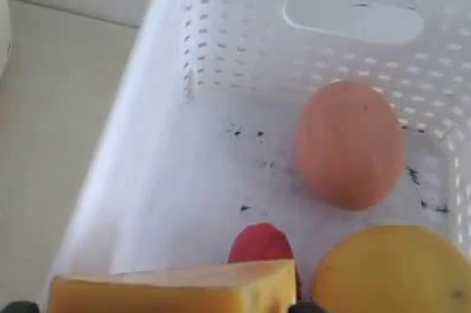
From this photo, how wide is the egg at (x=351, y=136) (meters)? 0.042 m
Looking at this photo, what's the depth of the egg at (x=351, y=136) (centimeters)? 22.6 cm
